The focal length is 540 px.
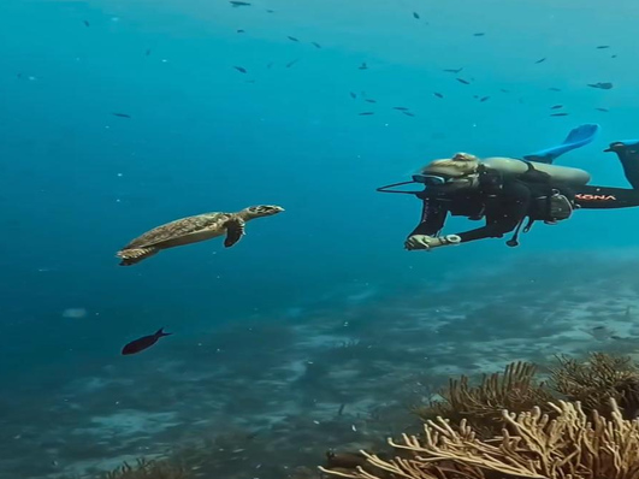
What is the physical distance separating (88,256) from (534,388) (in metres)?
74.2

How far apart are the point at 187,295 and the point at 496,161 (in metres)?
38.5

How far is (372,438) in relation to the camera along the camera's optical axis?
8520mm

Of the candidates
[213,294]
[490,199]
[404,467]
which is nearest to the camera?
[404,467]

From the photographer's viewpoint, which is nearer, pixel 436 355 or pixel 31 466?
pixel 31 466

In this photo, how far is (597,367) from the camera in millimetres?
4651

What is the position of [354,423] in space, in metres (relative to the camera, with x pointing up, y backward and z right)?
(-3.47, -9.98, 0.66)

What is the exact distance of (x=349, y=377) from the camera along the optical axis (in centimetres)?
1357

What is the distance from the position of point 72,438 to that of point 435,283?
2151cm

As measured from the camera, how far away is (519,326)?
1712 centimetres

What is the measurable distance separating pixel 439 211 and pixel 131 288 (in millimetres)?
45666

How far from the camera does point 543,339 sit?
49.7ft

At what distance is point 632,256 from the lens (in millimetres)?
36390

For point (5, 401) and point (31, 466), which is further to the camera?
point (5, 401)

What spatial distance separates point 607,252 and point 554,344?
102ft

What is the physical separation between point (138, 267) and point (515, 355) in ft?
153

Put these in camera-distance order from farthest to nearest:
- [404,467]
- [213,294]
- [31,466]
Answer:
[213,294]
[31,466]
[404,467]

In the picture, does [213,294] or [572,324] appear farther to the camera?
[213,294]

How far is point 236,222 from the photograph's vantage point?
17.6ft

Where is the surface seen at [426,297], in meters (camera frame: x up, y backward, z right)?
(-2.75, -24.98, 5.02)

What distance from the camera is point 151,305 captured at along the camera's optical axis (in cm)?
4045

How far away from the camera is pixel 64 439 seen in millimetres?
12037

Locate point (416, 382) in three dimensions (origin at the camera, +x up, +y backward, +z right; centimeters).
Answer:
(-331, -1226, 226)
